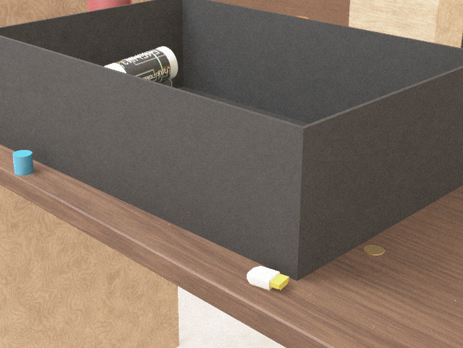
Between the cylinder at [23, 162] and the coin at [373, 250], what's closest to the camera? The coin
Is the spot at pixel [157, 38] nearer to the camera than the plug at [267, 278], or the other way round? The plug at [267, 278]
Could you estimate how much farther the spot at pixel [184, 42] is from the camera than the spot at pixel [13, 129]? 0.28 metres
